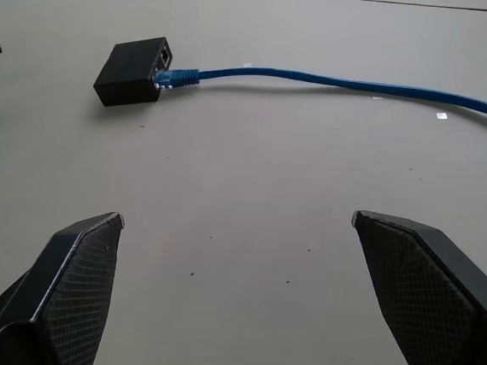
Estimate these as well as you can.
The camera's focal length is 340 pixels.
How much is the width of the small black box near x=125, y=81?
About 5.1 cm.

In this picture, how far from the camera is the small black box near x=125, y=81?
About 23.6 cm.

